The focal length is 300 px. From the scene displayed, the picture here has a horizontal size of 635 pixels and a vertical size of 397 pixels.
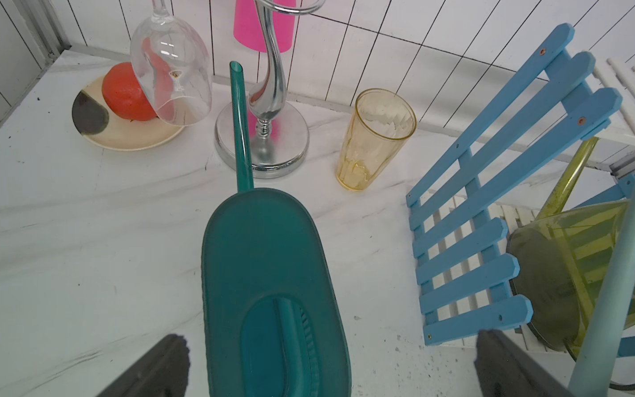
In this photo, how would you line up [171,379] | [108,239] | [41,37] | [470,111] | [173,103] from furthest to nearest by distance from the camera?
[470,111] > [41,37] > [108,239] > [173,103] > [171,379]

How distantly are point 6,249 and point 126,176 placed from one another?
135 millimetres

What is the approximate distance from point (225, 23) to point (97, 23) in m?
0.21

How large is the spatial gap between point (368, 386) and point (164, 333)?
23.5 cm

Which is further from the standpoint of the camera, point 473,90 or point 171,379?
point 473,90

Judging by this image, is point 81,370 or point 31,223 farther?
point 31,223

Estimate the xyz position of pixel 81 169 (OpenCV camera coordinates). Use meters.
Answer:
(-0.310, -0.036, 0.385)

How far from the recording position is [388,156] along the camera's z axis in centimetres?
38.7

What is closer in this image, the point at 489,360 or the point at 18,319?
the point at 489,360

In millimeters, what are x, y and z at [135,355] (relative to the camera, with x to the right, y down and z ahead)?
(-187, 150, 318)

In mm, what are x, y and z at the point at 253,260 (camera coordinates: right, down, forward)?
(-44, 40, 211)

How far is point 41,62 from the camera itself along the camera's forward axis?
0.46 m

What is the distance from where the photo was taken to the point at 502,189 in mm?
296

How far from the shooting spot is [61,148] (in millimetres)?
391

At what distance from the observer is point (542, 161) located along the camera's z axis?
10.20 inches

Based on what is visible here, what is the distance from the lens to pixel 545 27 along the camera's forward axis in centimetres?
45.9

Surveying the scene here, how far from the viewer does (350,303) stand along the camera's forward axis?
0.40 m

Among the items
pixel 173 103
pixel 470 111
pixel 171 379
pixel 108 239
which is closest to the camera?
pixel 171 379

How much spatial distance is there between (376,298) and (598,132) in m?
0.28

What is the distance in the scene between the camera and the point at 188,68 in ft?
0.92

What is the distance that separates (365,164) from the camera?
0.41 m

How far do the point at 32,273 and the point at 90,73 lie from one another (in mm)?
294

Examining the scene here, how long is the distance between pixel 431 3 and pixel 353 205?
11.91 inches
